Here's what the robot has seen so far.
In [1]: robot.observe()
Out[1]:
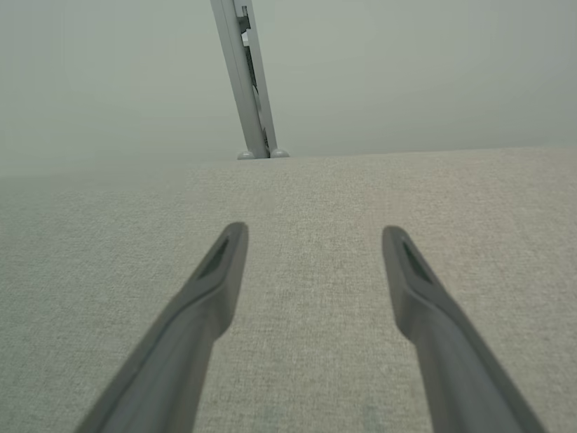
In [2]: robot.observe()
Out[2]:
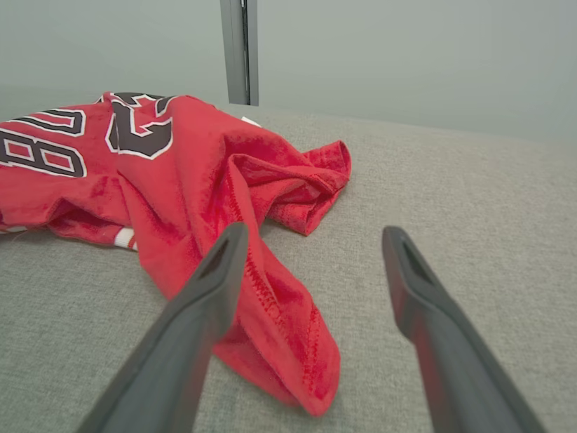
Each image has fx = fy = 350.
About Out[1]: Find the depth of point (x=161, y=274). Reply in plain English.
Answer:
Seen from the camera, point (x=161, y=274) lies at a depth of 0.260 m.
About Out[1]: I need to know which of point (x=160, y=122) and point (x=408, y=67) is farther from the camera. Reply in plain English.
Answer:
Of point (x=160, y=122) and point (x=408, y=67), the one with the larger depth is point (x=160, y=122).
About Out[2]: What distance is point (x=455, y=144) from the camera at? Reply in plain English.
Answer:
From where the picture was taken, point (x=455, y=144) is about 0.359 m away.
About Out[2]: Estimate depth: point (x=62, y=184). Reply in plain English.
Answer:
The camera sees point (x=62, y=184) at a depth of 0.225 m.
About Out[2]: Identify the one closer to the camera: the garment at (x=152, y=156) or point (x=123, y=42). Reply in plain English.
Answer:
Of the garment at (x=152, y=156) and point (x=123, y=42), the one in front from the camera's view is the garment at (x=152, y=156).
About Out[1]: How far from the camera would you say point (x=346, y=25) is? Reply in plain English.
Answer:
Looking through the camera, point (x=346, y=25) is about 0.552 m away.
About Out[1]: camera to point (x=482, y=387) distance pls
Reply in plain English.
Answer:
The camera sees point (x=482, y=387) at a depth of 0.058 m.
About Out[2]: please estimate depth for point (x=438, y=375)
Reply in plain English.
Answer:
The z-distance from the camera to point (x=438, y=375) is 0.068 m.
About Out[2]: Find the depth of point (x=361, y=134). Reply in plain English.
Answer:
Relative to the camera, point (x=361, y=134) sits at a depth of 0.364 m.
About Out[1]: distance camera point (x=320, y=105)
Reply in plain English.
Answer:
The depth at point (x=320, y=105) is 0.639 m.
